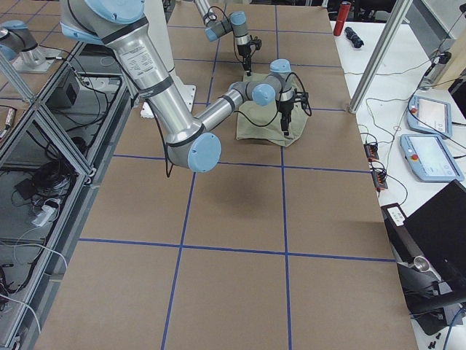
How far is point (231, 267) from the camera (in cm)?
98.1
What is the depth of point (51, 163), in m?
2.108
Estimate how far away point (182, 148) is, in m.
0.746
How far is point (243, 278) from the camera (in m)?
0.957
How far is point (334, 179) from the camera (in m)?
1.202
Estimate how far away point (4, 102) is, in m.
1.526
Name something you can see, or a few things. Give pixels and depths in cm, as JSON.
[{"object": "black laptop computer", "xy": [435, 232], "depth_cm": 89.0}, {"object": "white power strip", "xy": [42, 217], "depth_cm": 185.9}, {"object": "aluminium frame rail structure", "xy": [54, 141], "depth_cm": 175.4}, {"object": "dark blue folded cloth", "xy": [354, 37], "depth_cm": 202.6}, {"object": "red cylinder bottle", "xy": [344, 12], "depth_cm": 195.2}, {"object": "aluminium frame post", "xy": [400, 12], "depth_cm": 102.0}]
